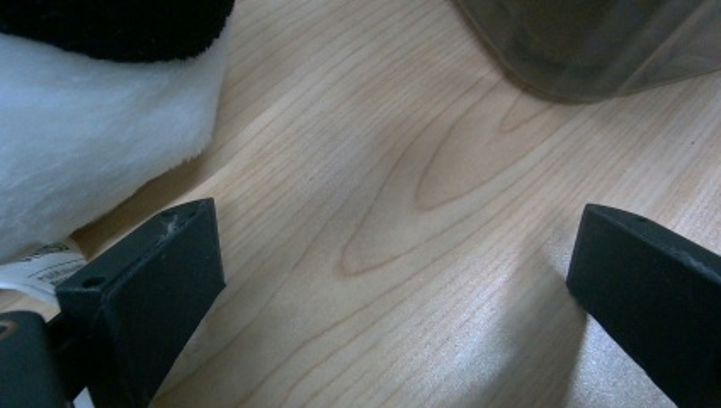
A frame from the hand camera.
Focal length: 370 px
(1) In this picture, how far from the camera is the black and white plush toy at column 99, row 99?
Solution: ~6.1 centimeters.
